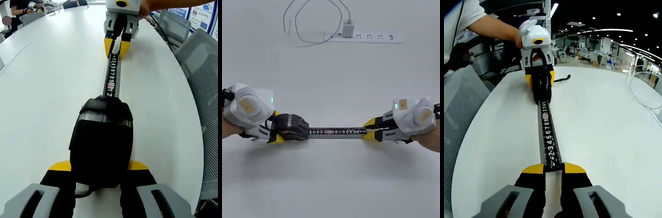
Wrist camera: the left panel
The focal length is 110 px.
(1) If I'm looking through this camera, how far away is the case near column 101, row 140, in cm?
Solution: Close to 6.4 cm.
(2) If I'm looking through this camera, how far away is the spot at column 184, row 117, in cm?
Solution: Close to 18.1 cm.
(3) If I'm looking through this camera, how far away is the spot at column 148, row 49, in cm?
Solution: Close to 29.7 cm.
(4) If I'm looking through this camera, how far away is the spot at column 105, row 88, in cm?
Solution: Close to 18.7 cm.
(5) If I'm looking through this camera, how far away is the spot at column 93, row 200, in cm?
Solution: Close to 10.5 cm.
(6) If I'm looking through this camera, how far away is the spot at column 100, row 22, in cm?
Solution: Close to 44.1 cm.
